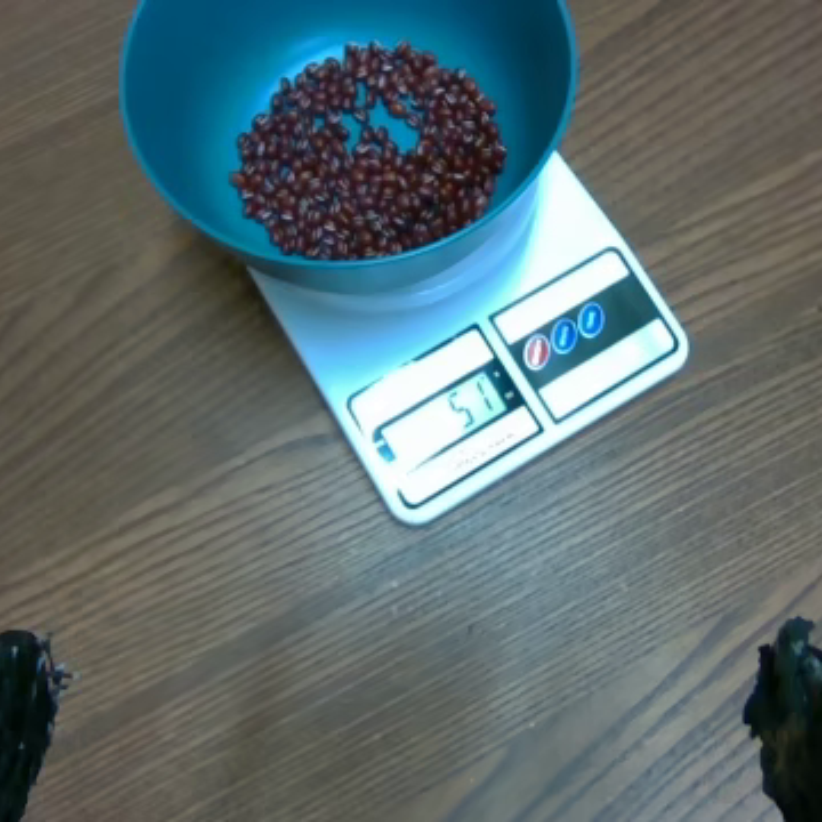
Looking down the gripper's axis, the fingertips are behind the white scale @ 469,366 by 23.0 cm.
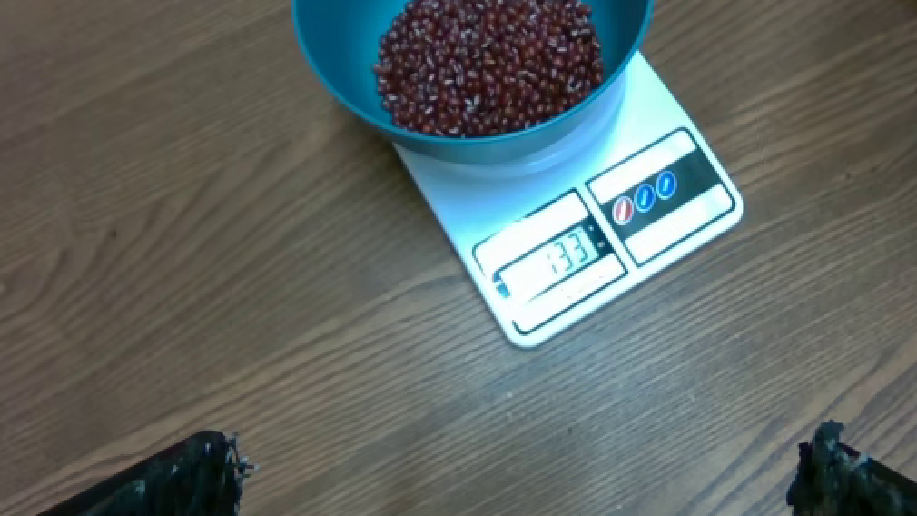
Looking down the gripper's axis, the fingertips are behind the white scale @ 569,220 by 23.0 cm.
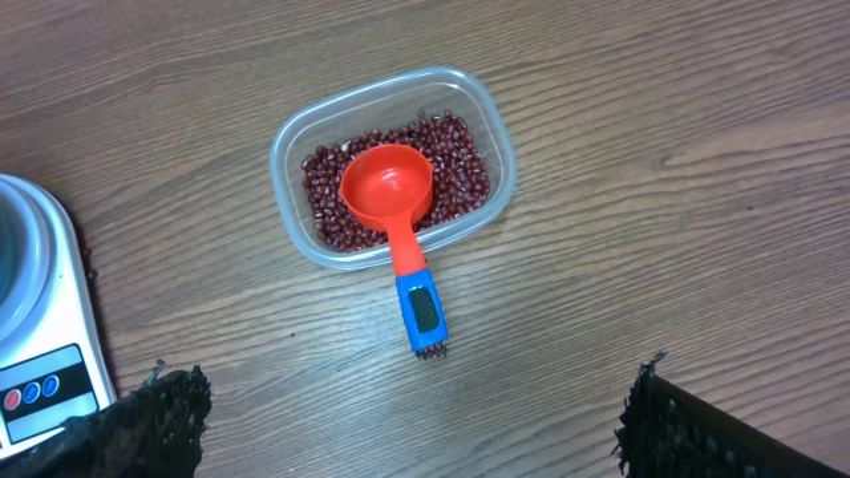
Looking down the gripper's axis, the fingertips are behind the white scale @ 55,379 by 17.3 cm.
